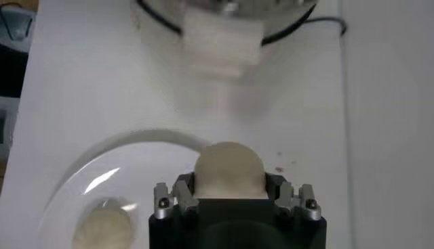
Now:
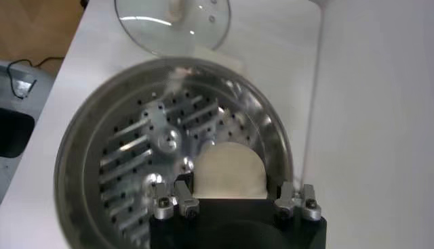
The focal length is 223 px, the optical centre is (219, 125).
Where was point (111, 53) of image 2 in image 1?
out of view
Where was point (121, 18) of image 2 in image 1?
out of view
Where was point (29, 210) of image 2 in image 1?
[59, 65]
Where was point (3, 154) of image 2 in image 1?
[17, 95]
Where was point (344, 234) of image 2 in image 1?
[409, 20]
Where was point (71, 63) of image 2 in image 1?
out of view
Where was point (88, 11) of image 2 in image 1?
out of view
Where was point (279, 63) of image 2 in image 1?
out of view
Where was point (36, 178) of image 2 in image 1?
[58, 33]
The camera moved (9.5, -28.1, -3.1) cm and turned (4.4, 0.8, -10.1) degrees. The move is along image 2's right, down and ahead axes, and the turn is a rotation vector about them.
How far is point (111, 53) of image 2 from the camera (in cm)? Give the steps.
Match in image 1: out of view, so can't triangulate
Depth ≈ 50.0 cm
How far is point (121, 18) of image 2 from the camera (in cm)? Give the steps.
Match in image 1: out of view, so can't triangulate
Depth ≈ 51.5 cm
